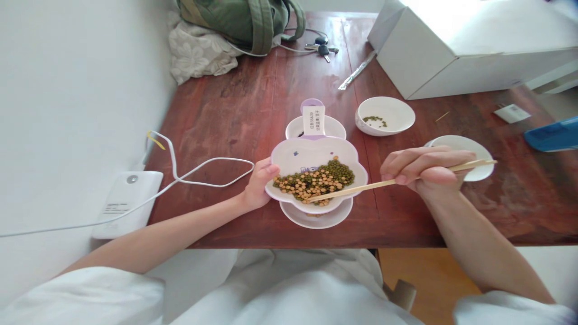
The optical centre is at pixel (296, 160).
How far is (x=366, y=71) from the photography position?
0.418 m

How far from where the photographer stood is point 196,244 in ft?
0.838

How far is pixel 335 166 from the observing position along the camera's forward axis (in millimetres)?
230

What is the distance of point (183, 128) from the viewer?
0.339m

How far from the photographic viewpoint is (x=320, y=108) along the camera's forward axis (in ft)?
0.618

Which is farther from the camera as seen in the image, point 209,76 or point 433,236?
point 209,76

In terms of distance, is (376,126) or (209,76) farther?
(209,76)

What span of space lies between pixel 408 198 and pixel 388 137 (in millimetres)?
181

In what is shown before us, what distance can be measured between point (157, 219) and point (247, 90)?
0.437 meters

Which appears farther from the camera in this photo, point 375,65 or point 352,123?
point 375,65

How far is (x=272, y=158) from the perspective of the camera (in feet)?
0.633

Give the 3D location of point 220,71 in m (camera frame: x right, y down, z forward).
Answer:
(-0.207, -0.323, 0.392)

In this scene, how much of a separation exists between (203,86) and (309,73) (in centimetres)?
29.7

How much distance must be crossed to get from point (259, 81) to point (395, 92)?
1.252 ft

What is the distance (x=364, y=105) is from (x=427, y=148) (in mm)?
194

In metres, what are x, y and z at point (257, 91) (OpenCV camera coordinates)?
(-0.103, -0.245, 0.383)

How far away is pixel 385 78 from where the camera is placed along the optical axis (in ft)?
1.360

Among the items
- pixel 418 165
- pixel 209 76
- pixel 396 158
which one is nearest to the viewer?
pixel 418 165

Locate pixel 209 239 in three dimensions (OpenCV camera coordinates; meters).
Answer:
(-0.158, 0.191, 0.258)

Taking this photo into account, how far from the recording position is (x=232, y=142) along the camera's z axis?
326 mm

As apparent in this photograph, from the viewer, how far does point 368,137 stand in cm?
34.2

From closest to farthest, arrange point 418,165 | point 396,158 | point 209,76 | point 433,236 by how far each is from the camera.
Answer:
point 418,165
point 396,158
point 433,236
point 209,76

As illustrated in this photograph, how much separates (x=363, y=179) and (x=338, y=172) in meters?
0.038
